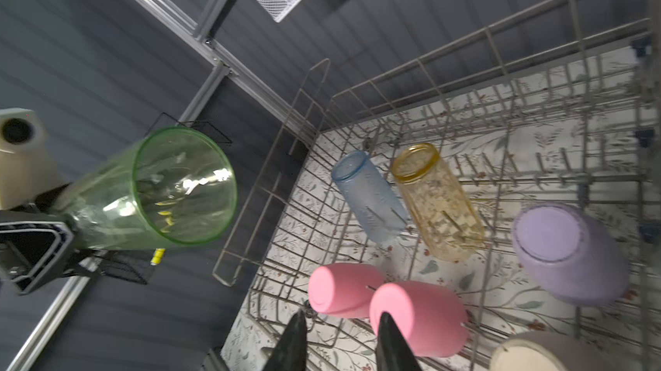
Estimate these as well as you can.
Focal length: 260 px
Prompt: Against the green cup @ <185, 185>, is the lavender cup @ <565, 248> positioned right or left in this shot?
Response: right

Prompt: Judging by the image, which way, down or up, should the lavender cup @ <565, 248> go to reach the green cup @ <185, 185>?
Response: up

